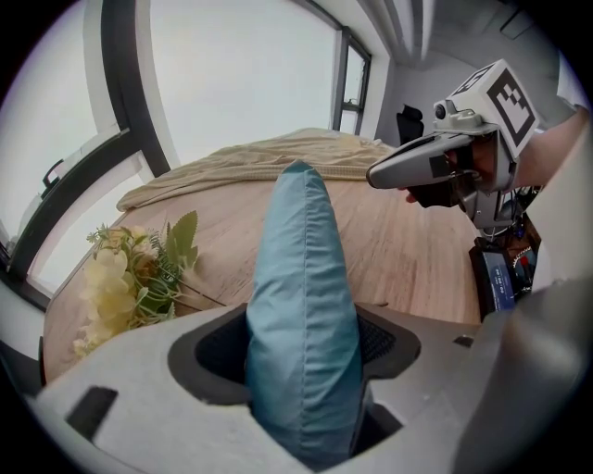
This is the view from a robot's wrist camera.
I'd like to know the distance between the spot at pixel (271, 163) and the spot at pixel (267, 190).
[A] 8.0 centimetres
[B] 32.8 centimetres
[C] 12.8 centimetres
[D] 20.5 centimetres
[A]
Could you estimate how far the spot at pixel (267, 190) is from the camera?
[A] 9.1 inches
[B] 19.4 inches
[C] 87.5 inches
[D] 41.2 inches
[A]
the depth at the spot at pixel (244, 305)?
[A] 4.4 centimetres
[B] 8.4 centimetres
[B]
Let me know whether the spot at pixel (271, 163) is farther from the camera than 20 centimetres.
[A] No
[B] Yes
[B]
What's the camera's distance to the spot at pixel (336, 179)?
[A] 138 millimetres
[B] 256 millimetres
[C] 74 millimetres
[B]
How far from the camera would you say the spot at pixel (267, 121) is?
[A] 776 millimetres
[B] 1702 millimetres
[A]
